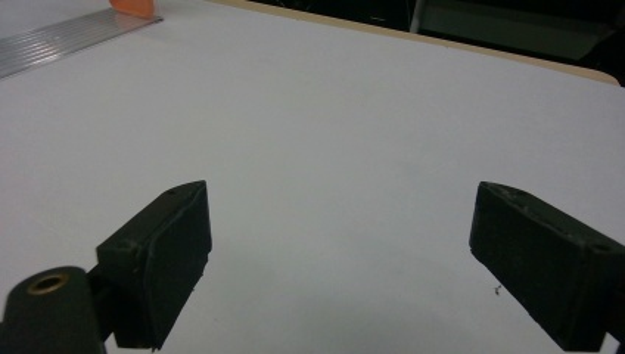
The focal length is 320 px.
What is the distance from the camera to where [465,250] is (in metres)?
0.18

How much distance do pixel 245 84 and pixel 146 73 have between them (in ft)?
0.34

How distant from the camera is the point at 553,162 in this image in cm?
23.4

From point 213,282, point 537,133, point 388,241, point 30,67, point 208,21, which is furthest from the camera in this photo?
point 208,21

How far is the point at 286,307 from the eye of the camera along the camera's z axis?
0.496ft

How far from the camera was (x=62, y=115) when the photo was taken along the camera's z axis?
25.8 cm

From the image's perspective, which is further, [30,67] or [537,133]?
[30,67]

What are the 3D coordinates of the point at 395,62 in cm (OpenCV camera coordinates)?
(9.2, -12.5, 34.9)

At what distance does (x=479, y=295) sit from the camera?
6.23 inches

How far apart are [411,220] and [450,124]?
117mm

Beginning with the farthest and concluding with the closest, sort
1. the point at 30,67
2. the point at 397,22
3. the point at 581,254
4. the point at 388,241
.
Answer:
the point at 397,22 > the point at 30,67 > the point at 388,241 > the point at 581,254

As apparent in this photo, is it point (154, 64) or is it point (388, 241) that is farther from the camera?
point (154, 64)

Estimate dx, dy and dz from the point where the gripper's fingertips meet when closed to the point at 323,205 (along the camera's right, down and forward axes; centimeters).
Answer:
(-0.1, 0.9, 8.5)

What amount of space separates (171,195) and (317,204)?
0.12m

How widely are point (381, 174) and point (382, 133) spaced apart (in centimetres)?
4.8

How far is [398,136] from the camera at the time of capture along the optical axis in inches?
9.92

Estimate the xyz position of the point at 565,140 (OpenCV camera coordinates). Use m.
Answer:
(0.203, -0.029, 0.254)

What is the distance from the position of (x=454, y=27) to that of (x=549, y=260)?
5.671 ft

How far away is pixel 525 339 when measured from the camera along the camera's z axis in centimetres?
14.4

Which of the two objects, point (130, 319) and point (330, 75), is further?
point (330, 75)

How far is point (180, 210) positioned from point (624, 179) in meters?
0.29

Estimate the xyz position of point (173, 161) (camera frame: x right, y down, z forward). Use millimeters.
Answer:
(-96, -11, 222)

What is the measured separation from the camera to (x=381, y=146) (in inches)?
9.53

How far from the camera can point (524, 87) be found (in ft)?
1.04

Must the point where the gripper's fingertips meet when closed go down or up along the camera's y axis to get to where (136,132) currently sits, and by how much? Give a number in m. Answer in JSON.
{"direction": "up", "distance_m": 0.043}

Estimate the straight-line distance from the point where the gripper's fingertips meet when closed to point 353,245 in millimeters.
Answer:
73

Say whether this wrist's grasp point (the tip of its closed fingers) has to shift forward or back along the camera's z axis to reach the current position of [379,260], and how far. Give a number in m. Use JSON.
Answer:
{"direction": "forward", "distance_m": 0.059}
